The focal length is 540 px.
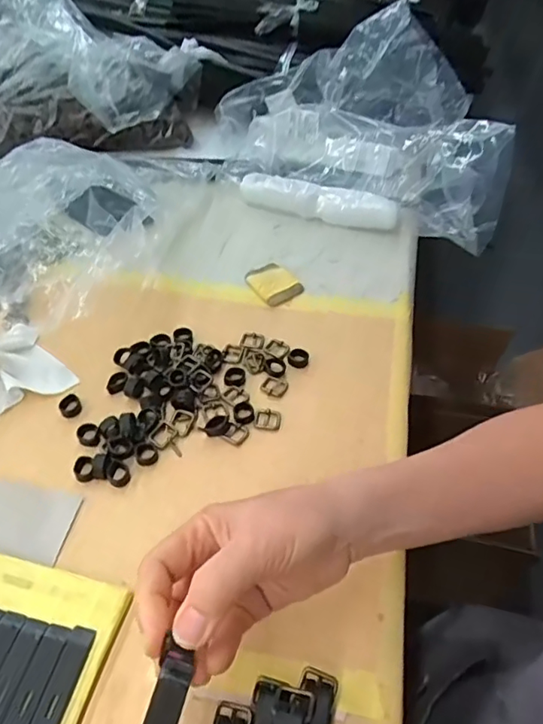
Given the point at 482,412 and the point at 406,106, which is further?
the point at 482,412

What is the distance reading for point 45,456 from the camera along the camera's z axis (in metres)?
0.446

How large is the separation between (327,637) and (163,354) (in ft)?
0.903

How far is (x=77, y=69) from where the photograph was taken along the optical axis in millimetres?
638

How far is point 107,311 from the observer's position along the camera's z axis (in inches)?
20.35

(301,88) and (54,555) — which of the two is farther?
(301,88)

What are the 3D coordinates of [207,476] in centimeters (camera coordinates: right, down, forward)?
(-5.1, 9.1, 43.0)

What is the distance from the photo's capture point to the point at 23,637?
339 mm

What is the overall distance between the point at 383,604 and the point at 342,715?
6.9 centimetres

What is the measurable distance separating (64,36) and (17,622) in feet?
2.169

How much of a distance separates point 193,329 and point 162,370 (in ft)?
0.194

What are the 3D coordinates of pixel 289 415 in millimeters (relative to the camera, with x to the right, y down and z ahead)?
(16, 46, 471)

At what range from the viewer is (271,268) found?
60.1 centimetres

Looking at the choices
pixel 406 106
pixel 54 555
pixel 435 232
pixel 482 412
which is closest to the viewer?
pixel 54 555

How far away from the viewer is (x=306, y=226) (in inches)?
26.95

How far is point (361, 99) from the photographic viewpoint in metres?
0.786

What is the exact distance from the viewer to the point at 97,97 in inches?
25.14

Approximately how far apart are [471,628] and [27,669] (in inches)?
14.17

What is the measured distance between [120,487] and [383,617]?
0.215 m

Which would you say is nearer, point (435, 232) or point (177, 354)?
point (177, 354)

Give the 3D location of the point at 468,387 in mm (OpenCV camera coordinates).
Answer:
(477, 61, 1306)

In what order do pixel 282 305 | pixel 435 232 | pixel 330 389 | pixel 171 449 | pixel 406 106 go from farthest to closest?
pixel 406 106 > pixel 435 232 > pixel 282 305 > pixel 330 389 > pixel 171 449

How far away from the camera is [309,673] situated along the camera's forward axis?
31.9 centimetres
